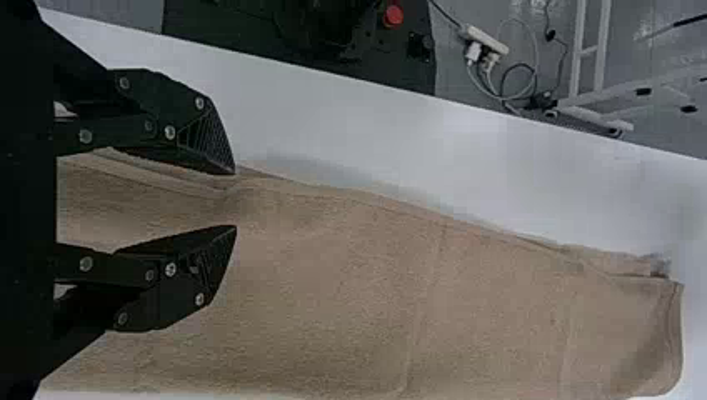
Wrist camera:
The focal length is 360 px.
What depth does the camera see the spot at pixel (290, 287) at in inches? A rough figure will do. -> 11
Checking: how far is the spot at pixel (359, 130) from my camera right now in inches? A rough figure will do. -> 12
how far apart the spot at pixel (185, 340) and the spot at pixel (265, 305)
Give it in inches. A rough figure will do. -> 2
